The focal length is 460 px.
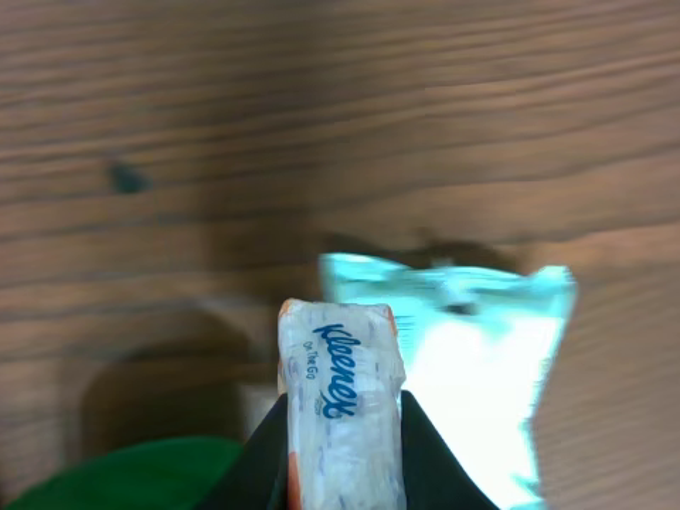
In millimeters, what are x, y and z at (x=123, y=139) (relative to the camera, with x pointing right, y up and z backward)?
(-76, 40, -160)

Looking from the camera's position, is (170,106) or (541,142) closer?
(170,106)

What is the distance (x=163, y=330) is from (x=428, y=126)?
0.124 metres

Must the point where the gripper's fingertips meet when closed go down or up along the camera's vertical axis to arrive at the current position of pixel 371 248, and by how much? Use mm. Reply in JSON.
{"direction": "up", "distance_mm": 36}

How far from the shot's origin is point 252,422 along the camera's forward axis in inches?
6.51

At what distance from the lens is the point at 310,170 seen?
17.0 centimetres

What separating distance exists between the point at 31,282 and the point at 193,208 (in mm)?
59

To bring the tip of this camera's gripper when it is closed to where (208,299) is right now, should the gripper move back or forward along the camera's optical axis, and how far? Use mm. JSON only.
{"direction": "forward", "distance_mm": 69}

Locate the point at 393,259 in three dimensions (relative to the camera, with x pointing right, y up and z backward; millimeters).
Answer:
(20, -2, -175)

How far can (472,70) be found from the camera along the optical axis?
0.181 m

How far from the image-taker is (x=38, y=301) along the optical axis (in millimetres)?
155

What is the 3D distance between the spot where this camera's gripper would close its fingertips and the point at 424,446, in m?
0.030

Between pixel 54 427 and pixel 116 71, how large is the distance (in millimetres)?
125

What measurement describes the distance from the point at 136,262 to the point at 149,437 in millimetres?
61

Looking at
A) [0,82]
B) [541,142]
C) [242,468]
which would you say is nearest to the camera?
[242,468]

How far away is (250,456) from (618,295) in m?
0.178

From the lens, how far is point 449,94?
179 mm

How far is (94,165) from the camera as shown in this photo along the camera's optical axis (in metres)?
0.158

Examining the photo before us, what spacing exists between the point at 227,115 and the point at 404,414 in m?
0.127

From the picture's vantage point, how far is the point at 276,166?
6.63 inches

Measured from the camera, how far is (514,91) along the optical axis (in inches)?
7.24

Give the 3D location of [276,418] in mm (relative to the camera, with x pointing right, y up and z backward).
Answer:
(-11, -29, -81)

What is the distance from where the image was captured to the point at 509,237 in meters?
0.182

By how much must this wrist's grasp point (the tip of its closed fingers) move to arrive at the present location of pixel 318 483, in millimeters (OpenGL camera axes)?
(-2, -2, 24)

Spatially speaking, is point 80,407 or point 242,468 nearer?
point 242,468

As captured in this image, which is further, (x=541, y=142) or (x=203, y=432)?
(x=541, y=142)

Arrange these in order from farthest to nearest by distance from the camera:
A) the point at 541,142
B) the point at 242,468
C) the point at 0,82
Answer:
the point at 541,142, the point at 0,82, the point at 242,468
